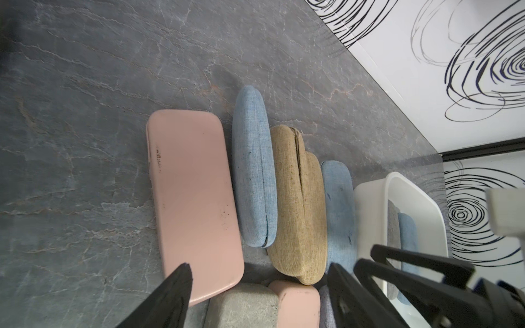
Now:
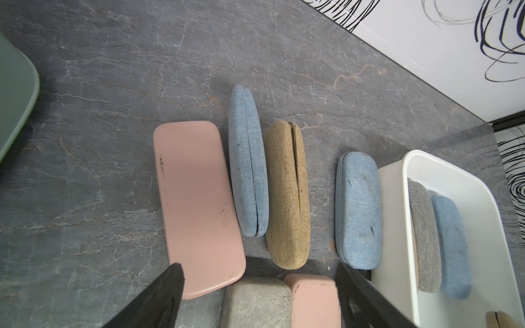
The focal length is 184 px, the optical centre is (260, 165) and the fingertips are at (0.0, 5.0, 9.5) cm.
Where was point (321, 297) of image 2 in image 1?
[305, 305]
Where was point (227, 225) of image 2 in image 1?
[228, 228]
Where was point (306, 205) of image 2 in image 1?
[309, 214]
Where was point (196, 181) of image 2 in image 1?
[196, 179]
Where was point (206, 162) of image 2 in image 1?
[209, 160]
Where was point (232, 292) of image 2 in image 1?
[222, 301]
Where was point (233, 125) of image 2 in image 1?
[244, 129]
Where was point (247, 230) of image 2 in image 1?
[254, 242]
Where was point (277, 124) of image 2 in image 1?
[279, 130]
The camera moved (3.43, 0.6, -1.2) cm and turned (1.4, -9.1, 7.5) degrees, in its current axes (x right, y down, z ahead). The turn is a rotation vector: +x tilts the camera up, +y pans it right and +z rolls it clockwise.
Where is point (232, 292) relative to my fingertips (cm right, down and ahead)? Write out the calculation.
Match in image 1: (222, 301)
Lens distortion: small
Corrected for the turn = (222, 301) rotated by (-1.4, 9.1, -7.5) degrees = (270, 308)
Parallax in x = 270 - 232 = 38 px
Pixels from centre = 270 - 260 = 10 px
Depth = (focal length * move right - pixels from centre * move ahead) / parallax = (184 * 3.43 - 10 * (-1.2)) / 38 = (631.12 - (-12)) / 38 = 643.12 / 38 = 16.9 cm
Right of the camera: about -2.6 cm
Down from the camera: about 10.9 cm
From the fingertips = (right, down, depth) - fingertips = (-2.6, 10.9, 16.9) - (0.0, 5.0, 9.5) = (-2.6, 5.9, 7.4) cm
Is that point where the fingertips would close? no
